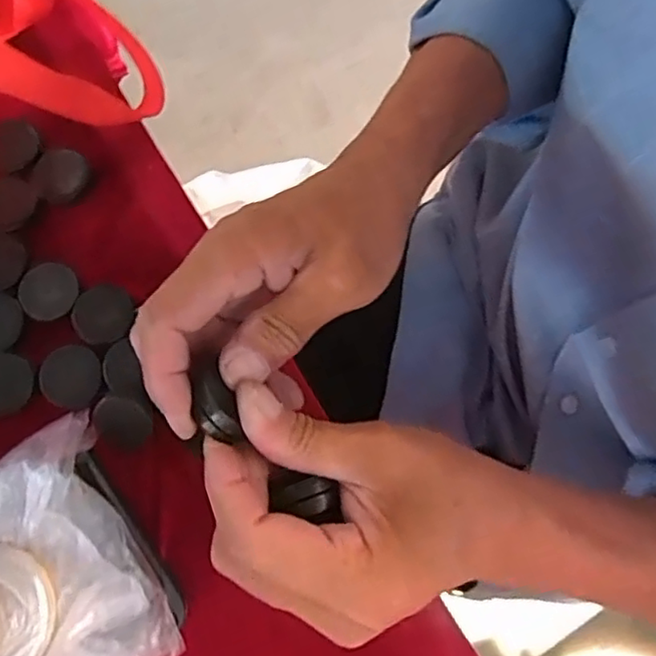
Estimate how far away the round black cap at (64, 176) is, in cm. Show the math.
Endpoints: (30, 176), (91, 176)
Real span ≈ 3.6 cm
Span in pixels = 91 - 30 = 61 px
Focal length ≈ 630 px
Distance = focal length × real span / span in pixels = 630 × 3.6 / 61 = 37.2 cm
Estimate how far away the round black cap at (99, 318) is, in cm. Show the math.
Endpoints: (71, 314), (135, 314)
Real span ≈ 3.5 cm
Span in pixels = 135 - 71 = 64 px
Distance = focal length × real span / span in pixels = 630 × 3.5 / 64 = 34.5 cm
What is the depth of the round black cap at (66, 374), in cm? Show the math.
Endpoints: (71, 344), (71, 411)
Real span ≈ 3.6 cm
Span in pixels = 411 - 344 = 67 px
Distance = focal length × real span / span in pixels = 630 × 3.6 / 67 = 33.9 cm
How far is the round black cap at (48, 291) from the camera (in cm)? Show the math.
Endpoints: (17, 291), (80, 291)
Real span ≈ 3.5 cm
Span in pixels = 80 - 17 = 63 px
Distance = focal length × real span / span in pixels = 630 × 3.5 / 63 = 35.0 cm
